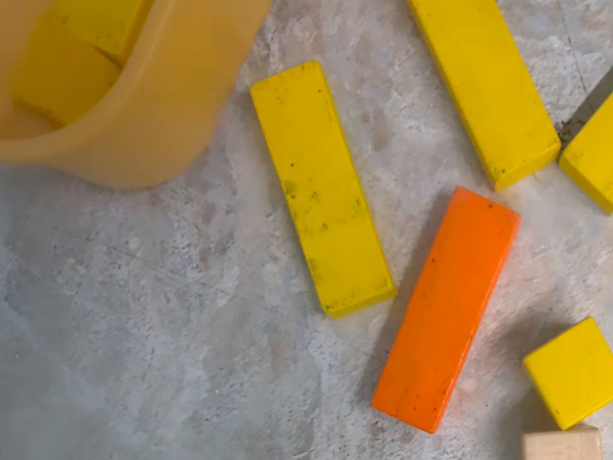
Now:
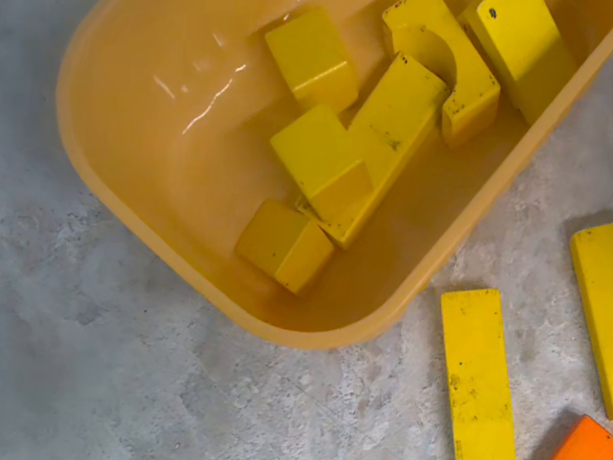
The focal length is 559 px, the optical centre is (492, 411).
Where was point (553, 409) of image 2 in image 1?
[426, 198]
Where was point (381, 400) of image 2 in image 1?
[224, 243]
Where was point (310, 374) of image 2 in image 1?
[137, 235]
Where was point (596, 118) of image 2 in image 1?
out of view
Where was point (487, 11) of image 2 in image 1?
out of view
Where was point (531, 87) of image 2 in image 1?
out of view
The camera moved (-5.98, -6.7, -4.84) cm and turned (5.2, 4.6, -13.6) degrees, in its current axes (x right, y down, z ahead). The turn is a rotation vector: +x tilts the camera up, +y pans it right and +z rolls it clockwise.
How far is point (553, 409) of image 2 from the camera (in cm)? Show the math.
In image 1: (426, 198)
Lens distortion: small, but non-square pixels can throw off triangulation
Depth by eye ≈ 28.6 cm
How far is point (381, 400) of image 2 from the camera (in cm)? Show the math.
In image 1: (224, 243)
Lens distortion: small, but non-square pixels can throw off triangulation
Depth by eye ≈ 28.0 cm
